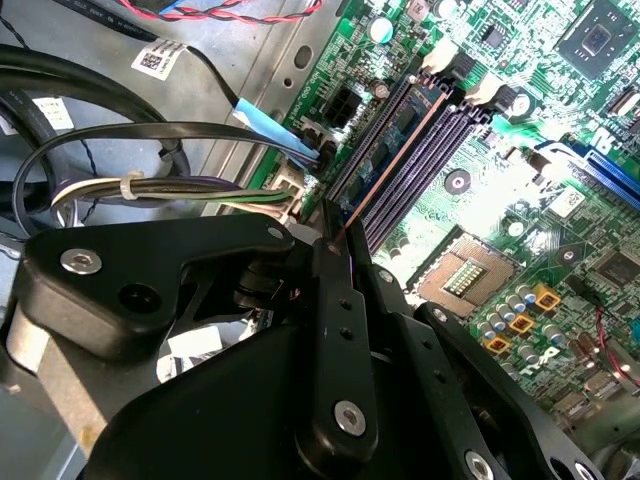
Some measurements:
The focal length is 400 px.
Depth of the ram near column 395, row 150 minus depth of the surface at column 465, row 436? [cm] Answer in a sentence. The ram near column 395, row 150 sits deeper in the scene than the surface at column 465, row 436, by 9.6 centimetres.
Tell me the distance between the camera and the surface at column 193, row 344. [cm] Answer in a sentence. The camera's distance to the surface at column 193, row 344 comes out to 18.6 centimetres.
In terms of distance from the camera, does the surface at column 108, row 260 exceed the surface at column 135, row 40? nope
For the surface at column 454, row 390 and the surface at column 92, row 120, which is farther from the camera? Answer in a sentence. Ranking the surface at column 454, row 390 and the surface at column 92, row 120 by depth, the farther comes out as the surface at column 92, row 120.
